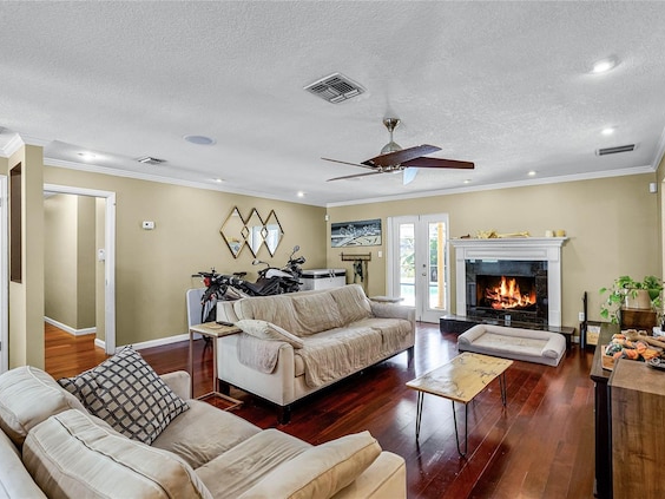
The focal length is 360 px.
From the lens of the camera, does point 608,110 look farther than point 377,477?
Yes

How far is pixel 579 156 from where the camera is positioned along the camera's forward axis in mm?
4292

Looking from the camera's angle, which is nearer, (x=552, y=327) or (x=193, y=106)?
(x=193, y=106)

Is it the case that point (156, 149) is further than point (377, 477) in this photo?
Yes

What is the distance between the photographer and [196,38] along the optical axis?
1.92m

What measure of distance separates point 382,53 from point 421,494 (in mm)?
2492

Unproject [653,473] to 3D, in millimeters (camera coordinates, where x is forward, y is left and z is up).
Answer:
(1483, -1318, -919)

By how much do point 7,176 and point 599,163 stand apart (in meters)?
7.01

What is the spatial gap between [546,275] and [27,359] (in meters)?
6.49

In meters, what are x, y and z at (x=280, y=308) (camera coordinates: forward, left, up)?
(3.80, 0.55, -0.62)

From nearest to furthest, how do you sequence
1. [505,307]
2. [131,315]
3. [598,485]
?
1. [598,485]
2. [131,315]
3. [505,307]

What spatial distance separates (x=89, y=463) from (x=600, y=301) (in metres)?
6.09

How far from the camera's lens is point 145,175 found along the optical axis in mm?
5100

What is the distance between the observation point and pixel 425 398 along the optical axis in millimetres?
3284

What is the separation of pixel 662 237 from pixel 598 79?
3349 mm

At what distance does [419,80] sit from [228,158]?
106 inches

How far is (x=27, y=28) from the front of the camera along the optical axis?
1835mm

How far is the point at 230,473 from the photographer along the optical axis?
4.80ft

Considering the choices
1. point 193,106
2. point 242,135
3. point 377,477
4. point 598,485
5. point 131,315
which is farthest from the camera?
point 131,315

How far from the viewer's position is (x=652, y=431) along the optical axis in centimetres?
149

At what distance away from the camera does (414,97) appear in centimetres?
263

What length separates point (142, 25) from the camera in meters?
1.81

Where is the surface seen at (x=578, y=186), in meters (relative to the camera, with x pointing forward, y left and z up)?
(5.30, -3.60, 0.92)
